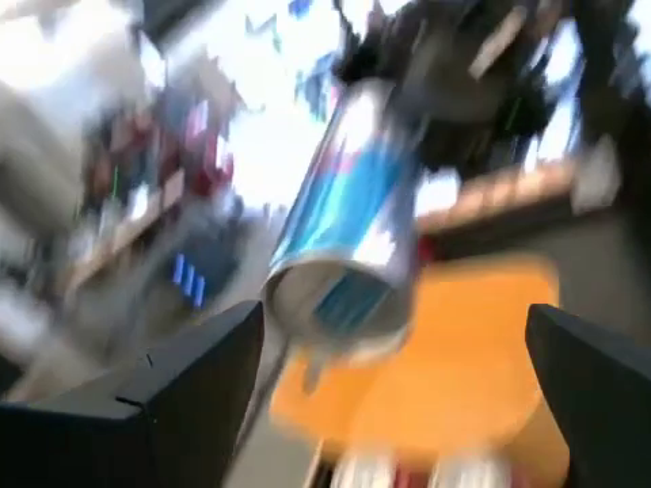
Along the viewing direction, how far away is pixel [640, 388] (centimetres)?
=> Estimated at 6.6 centimetres.
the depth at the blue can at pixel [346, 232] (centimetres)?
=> Approximately 14.3 centimetres.
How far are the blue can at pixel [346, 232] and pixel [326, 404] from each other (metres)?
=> It's about 0.397 metres.
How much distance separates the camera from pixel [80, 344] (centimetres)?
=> It's about 362.3 centimetres away.
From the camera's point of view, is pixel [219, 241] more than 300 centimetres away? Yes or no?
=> Yes
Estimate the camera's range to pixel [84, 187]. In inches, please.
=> It's about 151.1 inches away.
